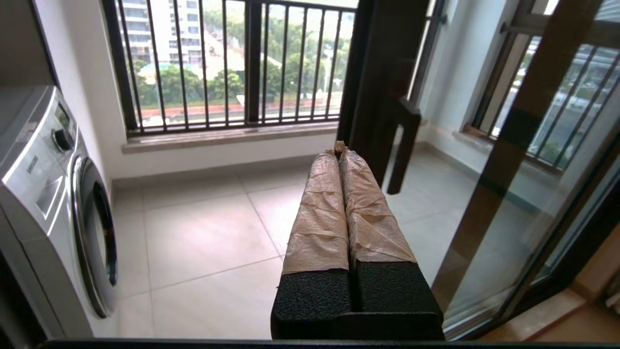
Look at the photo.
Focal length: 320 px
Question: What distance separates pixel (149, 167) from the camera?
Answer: 1869 millimetres

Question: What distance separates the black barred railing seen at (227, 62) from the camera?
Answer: 1918 millimetres

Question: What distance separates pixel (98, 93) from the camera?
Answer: 1581 millimetres

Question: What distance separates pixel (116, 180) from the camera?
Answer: 1815 millimetres

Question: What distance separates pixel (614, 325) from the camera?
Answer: 1306 millimetres

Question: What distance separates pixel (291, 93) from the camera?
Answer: 2217 millimetres

